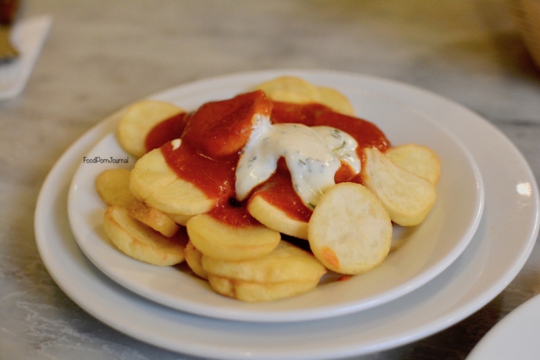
Along the viewing direction, how far away is the red tomato sauce at (227, 145), in inches? It's about 14.8 in away.
Is distance camera to the spot at pixel (428, 166) smaller than 40 in? Write 1 for yes and 0 for no. 1
Work out how far the fried potato slice at (265, 274) is from the camera's viewpoint. (in inches) 12.5 in or so.
How far from the camera would you say the white ceramic plate at (327, 297) is, in inches? 12.7 in or so.
